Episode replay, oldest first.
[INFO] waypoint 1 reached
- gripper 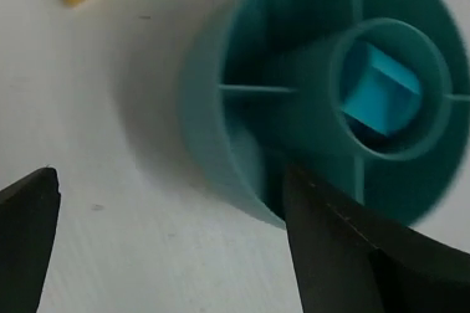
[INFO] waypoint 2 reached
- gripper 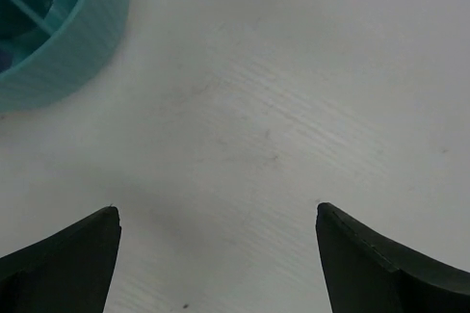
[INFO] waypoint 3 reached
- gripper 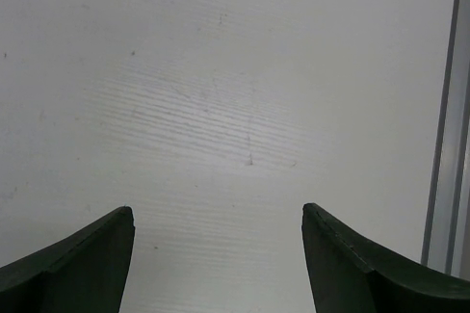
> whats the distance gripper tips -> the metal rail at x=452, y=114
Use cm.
roughly 32 cm
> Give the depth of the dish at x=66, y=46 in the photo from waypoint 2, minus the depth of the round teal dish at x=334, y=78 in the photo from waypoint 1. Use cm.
-5 cm
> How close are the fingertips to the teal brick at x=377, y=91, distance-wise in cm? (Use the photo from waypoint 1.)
roughly 12 cm
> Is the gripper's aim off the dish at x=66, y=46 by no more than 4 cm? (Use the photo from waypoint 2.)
nope
